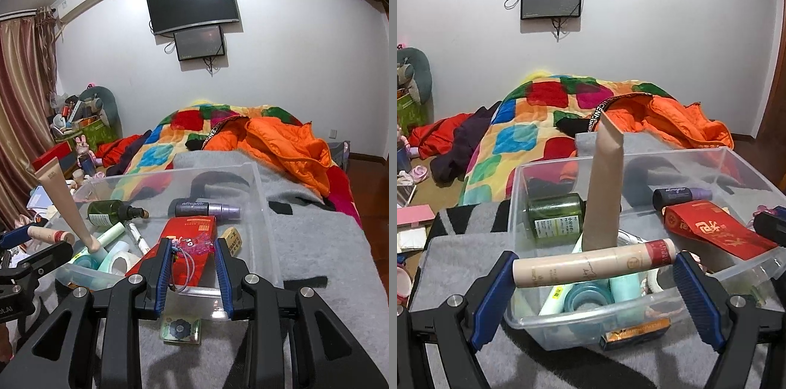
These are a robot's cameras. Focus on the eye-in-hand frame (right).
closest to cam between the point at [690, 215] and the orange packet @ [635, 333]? The orange packet @ [635, 333]
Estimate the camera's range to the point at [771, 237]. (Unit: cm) 12.9 cm
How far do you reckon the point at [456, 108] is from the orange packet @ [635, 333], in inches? 75.6 in
